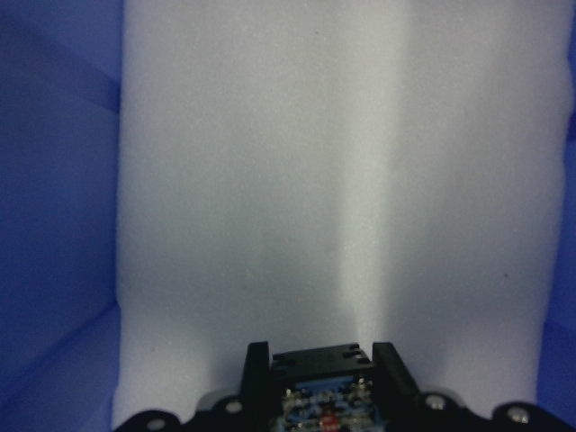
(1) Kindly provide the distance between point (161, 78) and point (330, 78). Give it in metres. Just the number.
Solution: 0.067
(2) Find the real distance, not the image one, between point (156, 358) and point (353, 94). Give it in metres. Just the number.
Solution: 0.135
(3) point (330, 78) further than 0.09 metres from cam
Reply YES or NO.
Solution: YES
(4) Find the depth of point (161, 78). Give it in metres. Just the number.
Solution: 0.165
